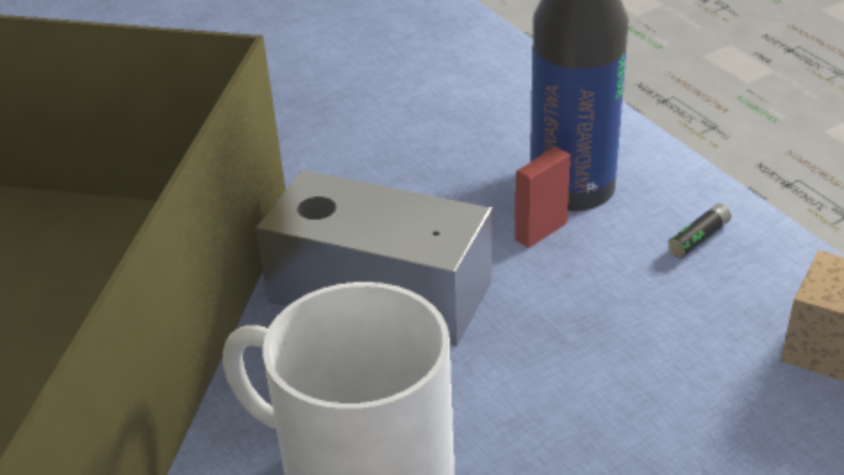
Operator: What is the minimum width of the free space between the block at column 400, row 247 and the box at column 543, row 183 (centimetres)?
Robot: 4.0 centimeters
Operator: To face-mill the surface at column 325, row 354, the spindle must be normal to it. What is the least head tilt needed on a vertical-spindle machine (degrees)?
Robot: 90 degrees
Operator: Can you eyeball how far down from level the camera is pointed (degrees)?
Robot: 38 degrees
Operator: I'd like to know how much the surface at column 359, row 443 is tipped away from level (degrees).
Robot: 90 degrees
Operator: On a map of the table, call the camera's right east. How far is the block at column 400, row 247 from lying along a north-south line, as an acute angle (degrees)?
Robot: 67 degrees
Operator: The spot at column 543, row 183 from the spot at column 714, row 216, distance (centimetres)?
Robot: 11.5 centimeters
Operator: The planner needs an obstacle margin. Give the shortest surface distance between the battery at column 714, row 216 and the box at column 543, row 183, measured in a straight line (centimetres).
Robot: 6.9 centimeters
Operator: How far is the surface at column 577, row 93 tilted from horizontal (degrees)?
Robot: 90 degrees
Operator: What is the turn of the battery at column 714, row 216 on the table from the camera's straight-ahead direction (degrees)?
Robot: 47 degrees
